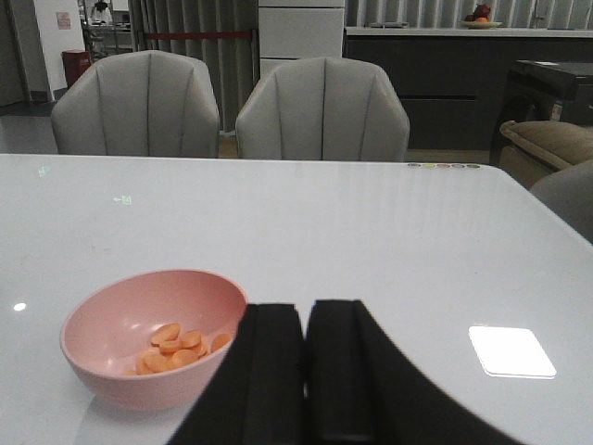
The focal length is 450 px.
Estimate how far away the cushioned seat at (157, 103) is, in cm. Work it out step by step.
Actual size ≈ 41.5 cm
Edge pixels: (59, 101), (216, 105)
Size in pixels = √((216 - 59)² + (105 - 101)²) = 157 px
Distance = focal length × actual size / size in pixels = 450 × 41.5 / 157 = 118.9 cm
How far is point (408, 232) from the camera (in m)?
0.614
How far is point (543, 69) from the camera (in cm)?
168.0
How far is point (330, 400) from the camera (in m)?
0.083
